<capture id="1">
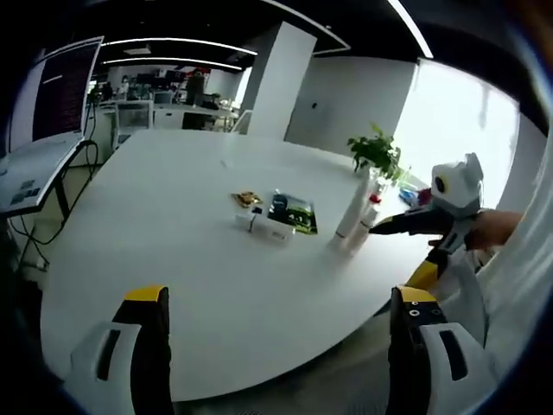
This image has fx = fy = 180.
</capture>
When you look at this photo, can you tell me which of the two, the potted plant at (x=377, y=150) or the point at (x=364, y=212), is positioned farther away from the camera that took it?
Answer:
The potted plant at (x=377, y=150).
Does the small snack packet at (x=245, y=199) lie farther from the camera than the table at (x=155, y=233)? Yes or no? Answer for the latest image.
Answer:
Yes.
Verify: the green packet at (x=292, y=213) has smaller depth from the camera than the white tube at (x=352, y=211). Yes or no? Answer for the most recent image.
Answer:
No.
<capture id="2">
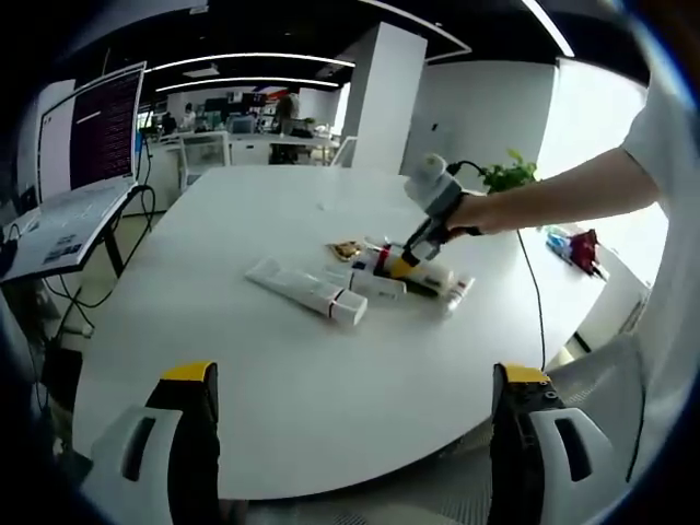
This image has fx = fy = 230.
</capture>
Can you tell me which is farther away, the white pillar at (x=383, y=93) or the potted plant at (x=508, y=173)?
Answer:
The white pillar.
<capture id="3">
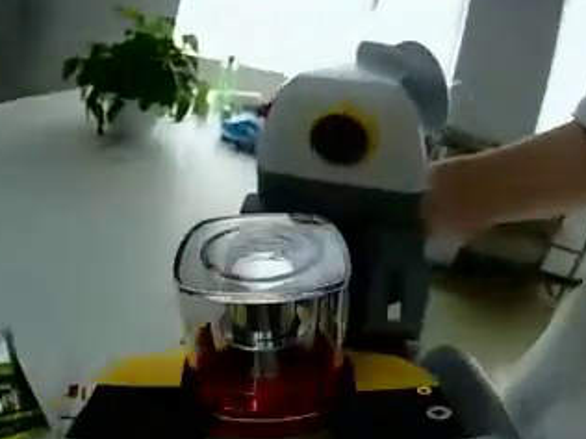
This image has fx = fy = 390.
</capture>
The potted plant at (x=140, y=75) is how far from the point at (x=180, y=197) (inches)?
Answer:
14.6 in.
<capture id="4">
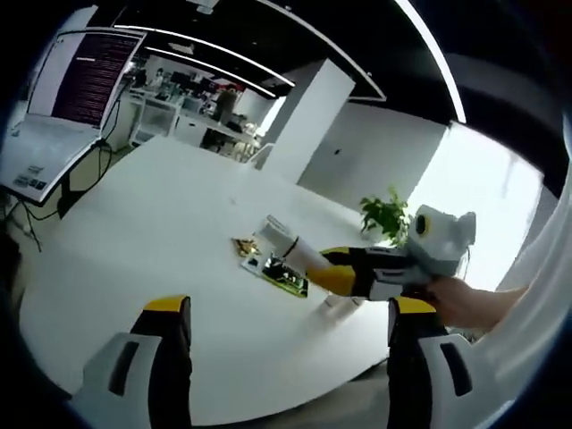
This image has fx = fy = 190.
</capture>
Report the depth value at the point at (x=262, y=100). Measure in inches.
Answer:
202.5 in.
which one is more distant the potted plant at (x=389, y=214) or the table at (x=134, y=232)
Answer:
The potted plant.
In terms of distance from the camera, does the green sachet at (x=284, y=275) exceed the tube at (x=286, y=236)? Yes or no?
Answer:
Yes.
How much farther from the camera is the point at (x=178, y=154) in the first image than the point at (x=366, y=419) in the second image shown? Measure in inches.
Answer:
15.6 in.
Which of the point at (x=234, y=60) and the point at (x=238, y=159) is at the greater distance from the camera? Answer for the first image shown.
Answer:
The point at (x=234, y=60).
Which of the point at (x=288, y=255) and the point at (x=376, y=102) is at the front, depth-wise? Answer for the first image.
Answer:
The point at (x=288, y=255).
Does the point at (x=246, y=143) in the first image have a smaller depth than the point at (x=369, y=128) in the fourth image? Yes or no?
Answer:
Yes.
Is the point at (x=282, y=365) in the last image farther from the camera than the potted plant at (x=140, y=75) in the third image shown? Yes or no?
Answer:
No.
